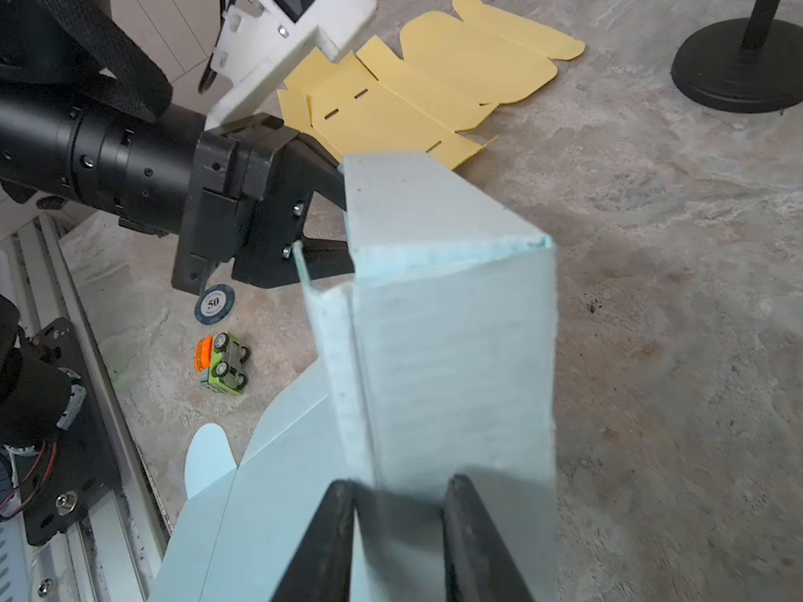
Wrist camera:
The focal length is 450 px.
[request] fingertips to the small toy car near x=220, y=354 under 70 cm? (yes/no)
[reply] Yes
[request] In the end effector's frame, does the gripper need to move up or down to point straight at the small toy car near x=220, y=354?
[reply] Down
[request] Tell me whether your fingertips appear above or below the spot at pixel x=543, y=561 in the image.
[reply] Above
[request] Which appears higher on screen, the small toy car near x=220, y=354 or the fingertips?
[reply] The small toy car near x=220, y=354
